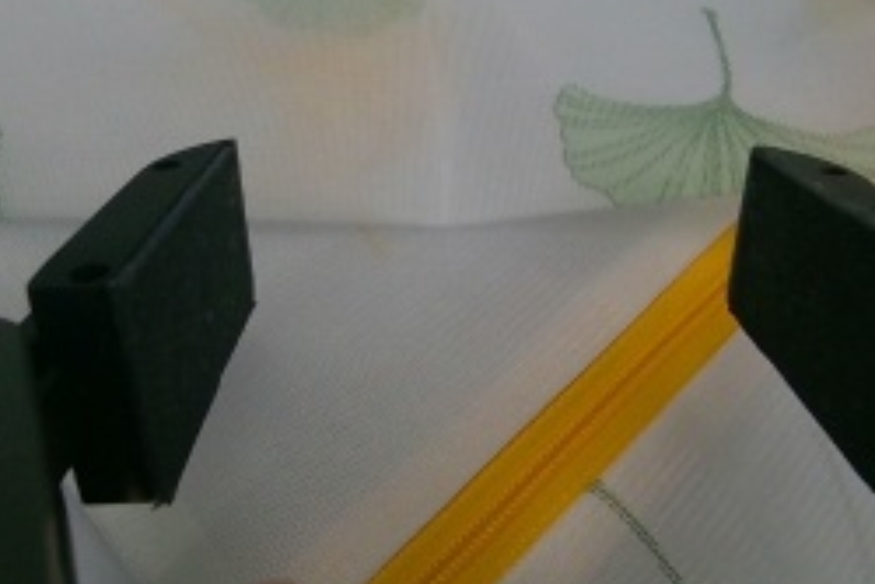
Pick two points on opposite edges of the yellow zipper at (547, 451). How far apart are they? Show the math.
Actual span ≈ 1.3 cm
Endpoints: (524, 428), (586, 490)
Span in pixels = sqrt((586 - 524)^2 + (490 - 428)^2) = 88 px
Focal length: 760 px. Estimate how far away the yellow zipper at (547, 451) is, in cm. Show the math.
Depth = focal length * actual span / span in pixels = 760 * 1.3 / 88 = 11.2 cm
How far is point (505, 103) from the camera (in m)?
0.150
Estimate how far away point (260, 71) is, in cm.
14.7
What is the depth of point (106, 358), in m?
0.067
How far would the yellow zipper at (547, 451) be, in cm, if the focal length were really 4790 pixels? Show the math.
Depth = focal length * actual span / span in pixels = 4790 * 1.3 / 88 = 70.8 cm
